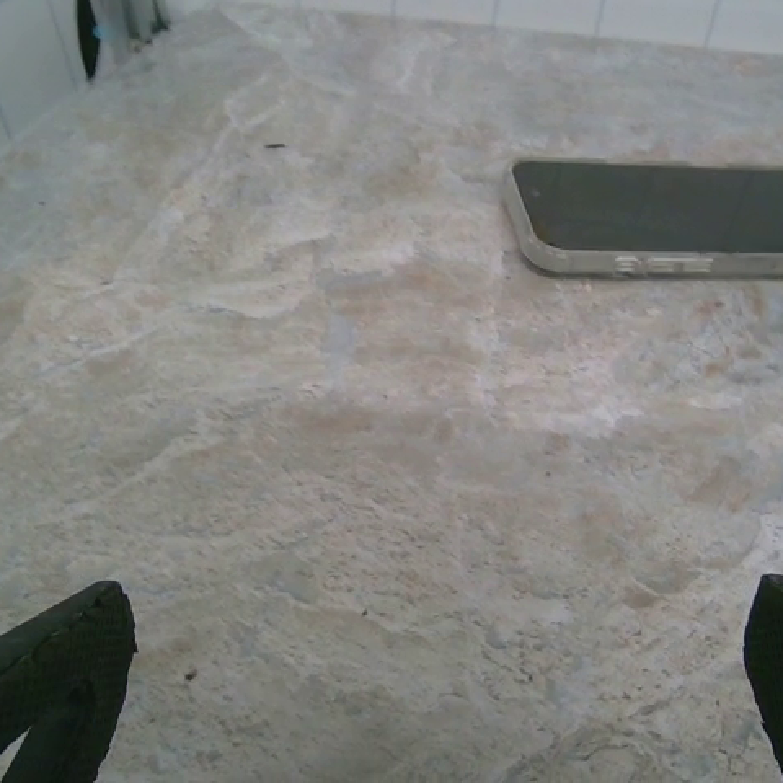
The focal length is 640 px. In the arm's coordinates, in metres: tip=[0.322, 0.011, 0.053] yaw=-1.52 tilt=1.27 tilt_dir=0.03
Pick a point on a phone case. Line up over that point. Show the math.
Phone case: pixel (619, 261)
Spot straight below the gripper: (422, 726)
Gap right in the image ~ 0.072 m
Gap up in the image ~ 0.162 m
Image right, in the arm's axes = (cos(yaw), sin(yaw)) = (cos(-1.52), sin(-1.52)) = (0.051, -0.999)
Image up, in the arm's axes = (-sin(yaw), cos(yaw)) = (0.999, 0.051)
Move = gap right * image right + gap up * image up = 0.072 * (0.051, -0.999) + 0.162 * (0.999, 0.051) = (0.166, -0.064) m
Target = tip + move = (0.322, 0.011) + (0.166, -0.064) = (0.488, -0.053) m
Length of the move = sqrt(0.166**2 + (-0.064)**2) = 0.178 m
Already lined up (within 0.02 m)? 0.178 >= 0.02, so no
